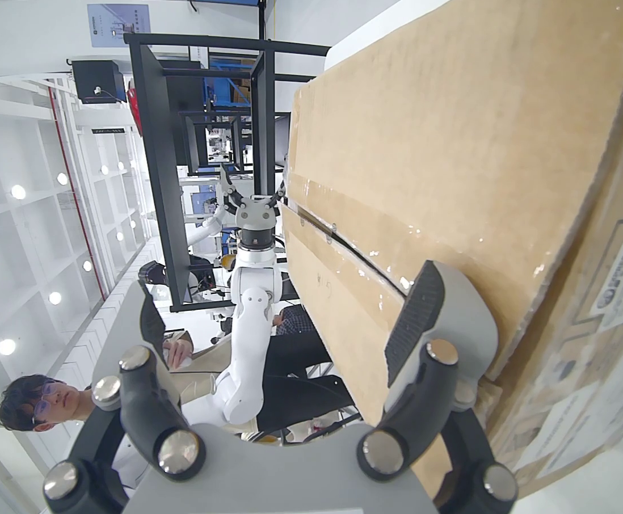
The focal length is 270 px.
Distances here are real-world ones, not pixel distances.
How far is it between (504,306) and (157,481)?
0.105 metres

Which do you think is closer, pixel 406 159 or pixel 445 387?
pixel 445 387

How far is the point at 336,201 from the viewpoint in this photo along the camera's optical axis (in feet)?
0.657

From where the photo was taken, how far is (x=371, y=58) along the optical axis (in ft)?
0.485

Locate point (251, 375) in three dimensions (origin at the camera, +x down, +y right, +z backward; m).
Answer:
(0.245, -0.124, -0.549)

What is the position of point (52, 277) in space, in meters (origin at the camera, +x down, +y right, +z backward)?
(0.323, -3.832, -3.727)

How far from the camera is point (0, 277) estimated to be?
9.603 feet

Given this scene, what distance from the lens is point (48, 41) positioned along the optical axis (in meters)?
2.527

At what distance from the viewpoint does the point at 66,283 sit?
13.193 ft

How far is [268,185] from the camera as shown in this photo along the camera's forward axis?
838mm

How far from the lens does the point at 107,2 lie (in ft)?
8.424

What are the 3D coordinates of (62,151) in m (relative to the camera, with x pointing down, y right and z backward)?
(-1.665, -3.994, -3.984)

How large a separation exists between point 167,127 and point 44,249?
446.0 centimetres

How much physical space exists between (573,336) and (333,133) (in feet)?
0.580

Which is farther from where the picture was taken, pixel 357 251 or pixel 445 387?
pixel 357 251

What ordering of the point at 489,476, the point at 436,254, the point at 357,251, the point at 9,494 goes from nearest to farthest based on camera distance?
1. the point at 489,476
2. the point at 436,254
3. the point at 357,251
4. the point at 9,494

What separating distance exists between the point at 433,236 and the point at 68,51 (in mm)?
4332

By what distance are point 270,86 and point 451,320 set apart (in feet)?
2.690

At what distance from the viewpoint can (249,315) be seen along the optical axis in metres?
0.534

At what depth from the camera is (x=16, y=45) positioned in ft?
7.964

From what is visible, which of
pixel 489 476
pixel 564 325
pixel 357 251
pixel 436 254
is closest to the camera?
pixel 489 476

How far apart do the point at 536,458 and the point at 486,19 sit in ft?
0.614

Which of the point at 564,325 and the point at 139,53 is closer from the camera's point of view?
the point at 564,325
